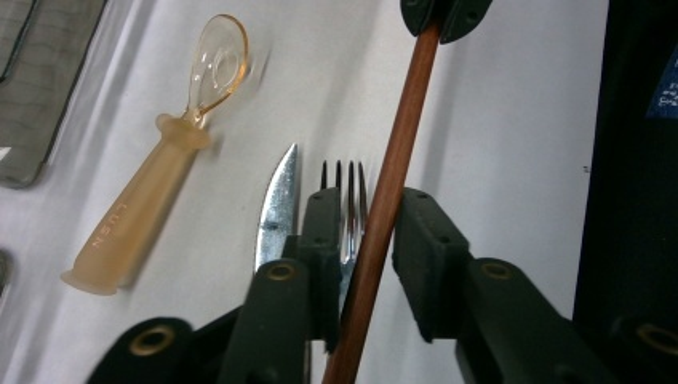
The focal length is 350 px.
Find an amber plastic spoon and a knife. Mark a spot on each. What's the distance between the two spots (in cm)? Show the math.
Amber plastic spoon: pixel (151, 192), depth ≈ 14.7 cm
Knife: pixel (275, 213), depth ≈ 15.2 cm
Gap across the image ≈ 5.3 cm
Depth gap = 15.2 − 14.7 = 0.5 cm
Total distance = √(gap across the image² + depth gap²) = √(5.3² + 0.5²) = 5.3 cm
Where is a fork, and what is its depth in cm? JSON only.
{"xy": [350, 224], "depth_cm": 14.6}
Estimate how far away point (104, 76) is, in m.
0.169
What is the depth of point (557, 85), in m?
0.158
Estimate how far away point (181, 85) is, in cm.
16.6
